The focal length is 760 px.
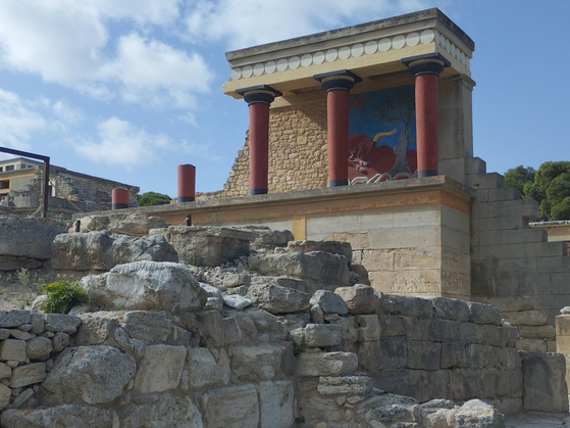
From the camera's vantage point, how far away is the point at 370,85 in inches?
673

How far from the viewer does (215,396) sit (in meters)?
5.13

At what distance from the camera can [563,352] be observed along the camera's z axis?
37.9 feet

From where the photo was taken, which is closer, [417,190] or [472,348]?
[472,348]

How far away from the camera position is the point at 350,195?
45.7 ft

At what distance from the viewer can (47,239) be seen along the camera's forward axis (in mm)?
6811

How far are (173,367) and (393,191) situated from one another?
920 cm

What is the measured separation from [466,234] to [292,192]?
343 centimetres

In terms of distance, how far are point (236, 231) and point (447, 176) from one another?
7201mm

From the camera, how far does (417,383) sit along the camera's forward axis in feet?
24.4

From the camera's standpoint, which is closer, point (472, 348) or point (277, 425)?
point (277, 425)

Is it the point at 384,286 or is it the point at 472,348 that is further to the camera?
the point at 384,286

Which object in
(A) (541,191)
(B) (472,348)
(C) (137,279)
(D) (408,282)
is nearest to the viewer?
(C) (137,279)

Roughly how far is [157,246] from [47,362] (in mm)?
2232

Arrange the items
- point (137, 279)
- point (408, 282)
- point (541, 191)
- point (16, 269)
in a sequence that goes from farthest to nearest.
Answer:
point (541, 191) > point (408, 282) > point (16, 269) > point (137, 279)

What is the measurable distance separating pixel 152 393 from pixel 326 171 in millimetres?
13572

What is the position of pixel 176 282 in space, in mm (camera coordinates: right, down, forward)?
(-726, 459, 5063)

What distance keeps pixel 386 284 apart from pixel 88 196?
1731cm

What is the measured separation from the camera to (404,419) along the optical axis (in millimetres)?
5592

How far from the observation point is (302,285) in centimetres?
703

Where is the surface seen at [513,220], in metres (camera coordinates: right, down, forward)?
(4.35, 0.12, 14.41)

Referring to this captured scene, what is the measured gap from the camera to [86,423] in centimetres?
423

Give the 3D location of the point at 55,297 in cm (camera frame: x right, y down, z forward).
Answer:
(-152, 55, 497)
